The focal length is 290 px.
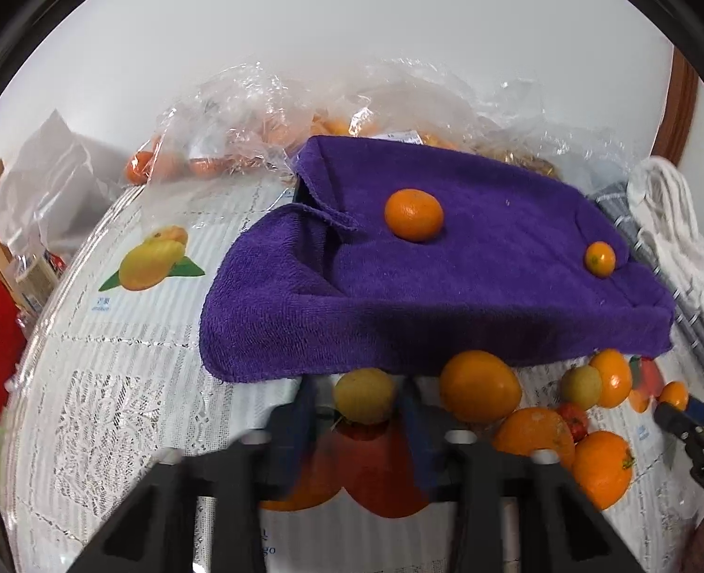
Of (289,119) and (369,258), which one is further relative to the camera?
(289,119)

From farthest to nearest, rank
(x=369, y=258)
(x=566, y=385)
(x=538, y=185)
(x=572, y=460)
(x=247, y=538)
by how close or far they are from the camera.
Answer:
(x=538, y=185), (x=369, y=258), (x=566, y=385), (x=572, y=460), (x=247, y=538)

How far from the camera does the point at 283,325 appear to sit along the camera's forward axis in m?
0.110

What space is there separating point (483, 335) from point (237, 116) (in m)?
0.285

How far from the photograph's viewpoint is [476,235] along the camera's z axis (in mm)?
207

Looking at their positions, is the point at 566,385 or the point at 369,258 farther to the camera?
the point at 369,258

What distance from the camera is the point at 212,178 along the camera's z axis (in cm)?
24.9

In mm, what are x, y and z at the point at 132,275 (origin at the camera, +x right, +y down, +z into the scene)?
(-155, -11, 161)

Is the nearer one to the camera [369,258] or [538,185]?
[369,258]

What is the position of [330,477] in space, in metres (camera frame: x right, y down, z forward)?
(-0.009, 0.075, 0.096)

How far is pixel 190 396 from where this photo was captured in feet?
0.370

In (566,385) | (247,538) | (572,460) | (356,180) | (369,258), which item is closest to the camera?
(247,538)

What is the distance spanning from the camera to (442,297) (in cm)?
16.1

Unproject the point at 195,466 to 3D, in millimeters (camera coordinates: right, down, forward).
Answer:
(-43, 48, 58)

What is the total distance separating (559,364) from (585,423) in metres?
0.049

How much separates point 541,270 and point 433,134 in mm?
200

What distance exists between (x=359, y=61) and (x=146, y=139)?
0.337 m

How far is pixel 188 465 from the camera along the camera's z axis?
0.188 ft

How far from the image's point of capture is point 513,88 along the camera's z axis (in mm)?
254

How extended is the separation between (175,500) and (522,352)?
15.8 centimetres

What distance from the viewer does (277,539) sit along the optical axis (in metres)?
0.075

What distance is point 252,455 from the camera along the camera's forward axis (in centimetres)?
6.5

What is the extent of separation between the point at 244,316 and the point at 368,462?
0.257 ft
